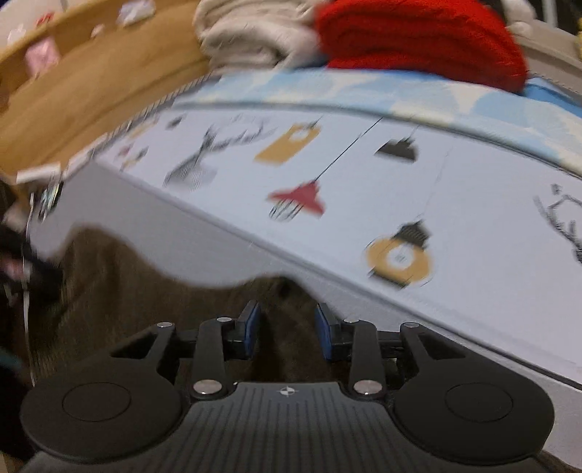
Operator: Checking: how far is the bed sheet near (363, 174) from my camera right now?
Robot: 346 millimetres
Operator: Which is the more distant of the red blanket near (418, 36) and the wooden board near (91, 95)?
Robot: the wooden board
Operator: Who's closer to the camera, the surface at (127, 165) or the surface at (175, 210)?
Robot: the surface at (175, 210)
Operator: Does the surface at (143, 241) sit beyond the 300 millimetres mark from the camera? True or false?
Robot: true
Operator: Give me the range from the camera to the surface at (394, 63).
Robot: 586 millimetres
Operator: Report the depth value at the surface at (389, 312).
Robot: 215 millimetres
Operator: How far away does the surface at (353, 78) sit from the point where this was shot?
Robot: 626 millimetres
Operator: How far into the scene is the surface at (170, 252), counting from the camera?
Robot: 329 millimetres
